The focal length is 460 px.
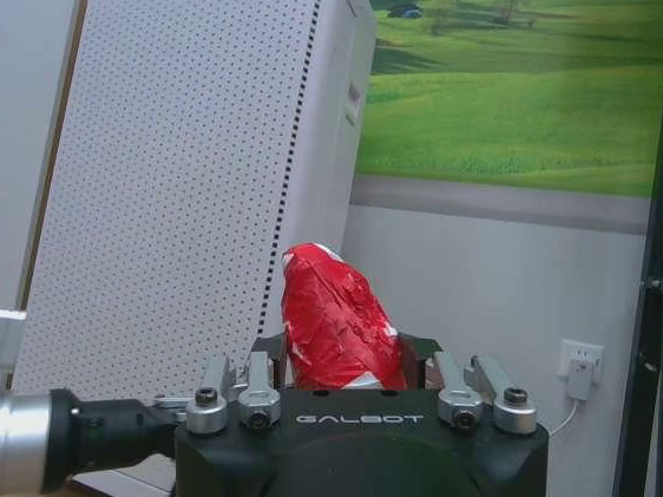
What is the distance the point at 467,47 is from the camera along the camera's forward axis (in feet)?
3.848

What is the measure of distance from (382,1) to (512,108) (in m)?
0.473

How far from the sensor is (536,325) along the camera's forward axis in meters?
1.068

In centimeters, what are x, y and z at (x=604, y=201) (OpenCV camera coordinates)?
(61.4, -10.6, 104.3)

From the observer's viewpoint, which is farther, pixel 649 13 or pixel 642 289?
pixel 649 13

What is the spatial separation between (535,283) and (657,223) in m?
0.274

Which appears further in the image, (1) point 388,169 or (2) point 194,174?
(1) point 388,169

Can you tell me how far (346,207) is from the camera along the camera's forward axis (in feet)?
3.205

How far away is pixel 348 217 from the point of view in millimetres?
1237

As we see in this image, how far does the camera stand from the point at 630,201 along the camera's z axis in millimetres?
1026

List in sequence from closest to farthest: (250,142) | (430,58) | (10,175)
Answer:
(250,142)
(10,175)
(430,58)

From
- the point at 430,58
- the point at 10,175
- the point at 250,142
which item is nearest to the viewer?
the point at 250,142

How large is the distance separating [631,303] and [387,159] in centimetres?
65.1

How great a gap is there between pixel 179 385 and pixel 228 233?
0.869ft

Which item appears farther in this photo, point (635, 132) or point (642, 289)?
point (635, 132)

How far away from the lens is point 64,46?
3.160 ft

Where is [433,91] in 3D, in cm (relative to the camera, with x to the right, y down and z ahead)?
(26.4, -40.7, 119.3)

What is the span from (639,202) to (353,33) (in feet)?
2.376

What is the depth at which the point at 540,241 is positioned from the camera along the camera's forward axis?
1.080 meters

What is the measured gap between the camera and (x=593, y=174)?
3.459ft

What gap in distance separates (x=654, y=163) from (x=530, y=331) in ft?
1.496

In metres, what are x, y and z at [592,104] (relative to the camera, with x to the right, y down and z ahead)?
(0.603, -0.333, 1.066)

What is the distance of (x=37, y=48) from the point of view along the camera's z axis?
3.244ft
